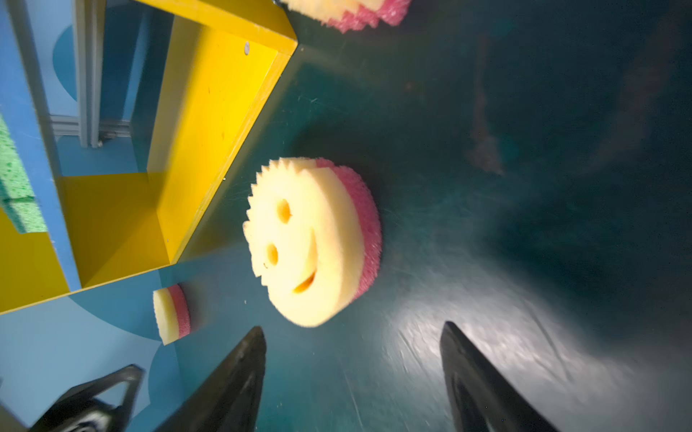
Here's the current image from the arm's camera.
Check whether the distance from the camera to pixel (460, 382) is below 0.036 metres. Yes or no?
No.

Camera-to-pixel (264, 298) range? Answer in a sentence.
From the lens, pixel (264, 298) is about 0.267 metres away.

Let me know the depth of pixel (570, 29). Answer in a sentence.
The scene depth at pixel (570, 29) is 0.088 metres.

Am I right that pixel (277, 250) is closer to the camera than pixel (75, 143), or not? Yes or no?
Yes.

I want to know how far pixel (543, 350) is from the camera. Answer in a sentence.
Seen from the camera, pixel (543, 350) lies at a depth of 0.105 metres.

